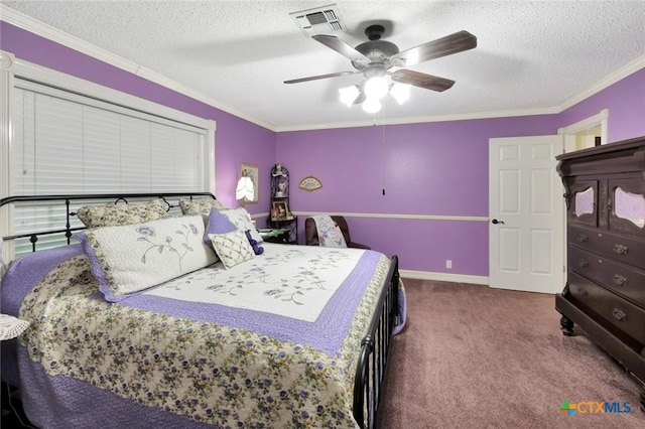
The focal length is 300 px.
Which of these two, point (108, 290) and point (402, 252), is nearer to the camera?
point (108, 290)

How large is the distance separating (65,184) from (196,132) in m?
1.40

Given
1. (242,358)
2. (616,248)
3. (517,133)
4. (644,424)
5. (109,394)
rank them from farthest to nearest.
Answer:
(517,133) → (616,248) → (644,424) → (109,394) → (242,358)

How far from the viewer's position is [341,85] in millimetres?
2873

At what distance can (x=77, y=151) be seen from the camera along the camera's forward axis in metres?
2.16

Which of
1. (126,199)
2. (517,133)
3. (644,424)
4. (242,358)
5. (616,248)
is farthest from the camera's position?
(517,133)

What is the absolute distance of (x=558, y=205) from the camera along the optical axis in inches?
142

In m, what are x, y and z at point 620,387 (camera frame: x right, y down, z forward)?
(1.91, 1.11, 1.90)

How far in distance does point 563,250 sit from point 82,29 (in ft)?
16.6

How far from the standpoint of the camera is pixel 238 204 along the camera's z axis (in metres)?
3.87

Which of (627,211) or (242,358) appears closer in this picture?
(242,358)

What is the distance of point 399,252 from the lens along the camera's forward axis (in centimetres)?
437

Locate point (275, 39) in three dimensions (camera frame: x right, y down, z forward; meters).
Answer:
(-0.32, -1.20, 2.04)

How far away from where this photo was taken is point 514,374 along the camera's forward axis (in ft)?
6.70

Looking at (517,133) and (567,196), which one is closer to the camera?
(567,196)

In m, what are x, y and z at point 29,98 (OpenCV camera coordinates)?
(-1.85, -0.74, 1.88)

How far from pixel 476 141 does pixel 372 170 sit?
142cm

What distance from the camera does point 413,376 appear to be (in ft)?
6.68

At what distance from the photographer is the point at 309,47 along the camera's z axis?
2150mm

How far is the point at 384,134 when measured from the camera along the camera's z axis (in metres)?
4.34

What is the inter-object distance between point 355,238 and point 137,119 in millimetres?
3153

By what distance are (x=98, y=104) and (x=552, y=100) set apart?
4485 millimetres

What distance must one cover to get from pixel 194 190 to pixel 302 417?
2.77 metres
